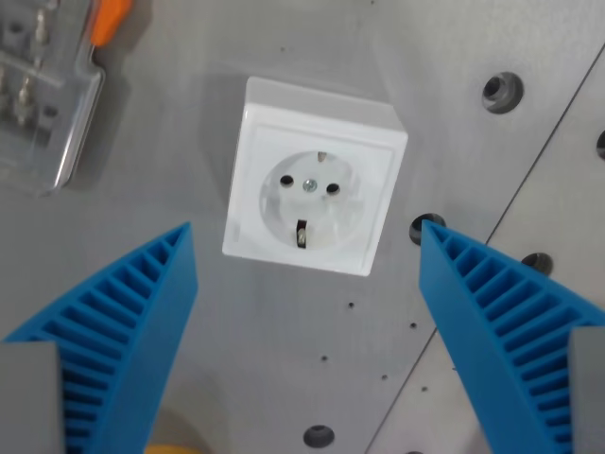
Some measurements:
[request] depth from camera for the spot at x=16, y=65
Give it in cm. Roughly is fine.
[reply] around 22 cm
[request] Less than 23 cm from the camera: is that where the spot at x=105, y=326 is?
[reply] yep
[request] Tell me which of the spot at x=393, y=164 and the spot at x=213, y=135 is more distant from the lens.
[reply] the spot at x=213, y=135
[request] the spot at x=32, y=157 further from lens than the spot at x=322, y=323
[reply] nope
